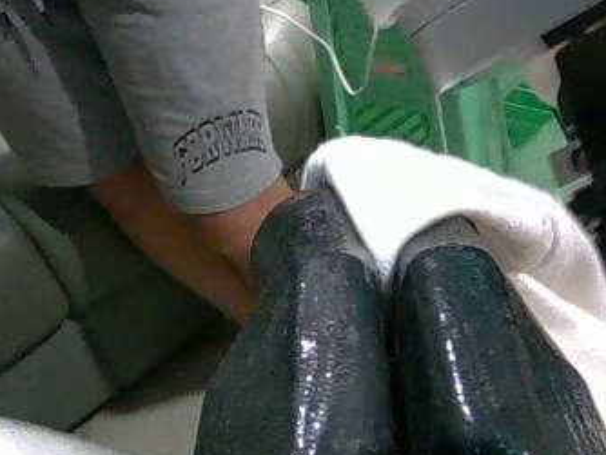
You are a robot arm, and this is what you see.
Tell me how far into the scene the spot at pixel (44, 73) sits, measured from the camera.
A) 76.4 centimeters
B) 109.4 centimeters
A
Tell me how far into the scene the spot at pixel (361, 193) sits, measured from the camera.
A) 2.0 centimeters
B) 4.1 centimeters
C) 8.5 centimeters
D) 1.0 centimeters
C
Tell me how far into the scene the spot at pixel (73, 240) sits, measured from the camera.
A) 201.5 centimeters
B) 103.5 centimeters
B
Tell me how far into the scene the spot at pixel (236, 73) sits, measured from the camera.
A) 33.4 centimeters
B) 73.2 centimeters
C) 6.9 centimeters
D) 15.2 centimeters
B
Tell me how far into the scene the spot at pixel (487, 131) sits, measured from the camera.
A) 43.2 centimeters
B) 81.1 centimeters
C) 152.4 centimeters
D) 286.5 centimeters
B
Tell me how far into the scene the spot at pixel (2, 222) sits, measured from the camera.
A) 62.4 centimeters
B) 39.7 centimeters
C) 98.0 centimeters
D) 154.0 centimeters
C
